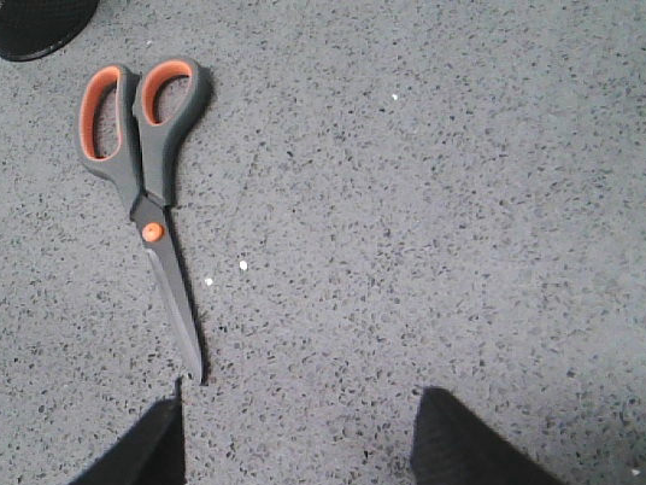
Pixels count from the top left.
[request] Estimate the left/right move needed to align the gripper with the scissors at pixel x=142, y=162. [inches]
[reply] 3.2 inches left
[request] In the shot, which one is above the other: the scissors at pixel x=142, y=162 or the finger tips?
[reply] the scissors at pixel x=142, y=162
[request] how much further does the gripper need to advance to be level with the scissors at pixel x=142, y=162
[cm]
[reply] about 21.3 centimetres
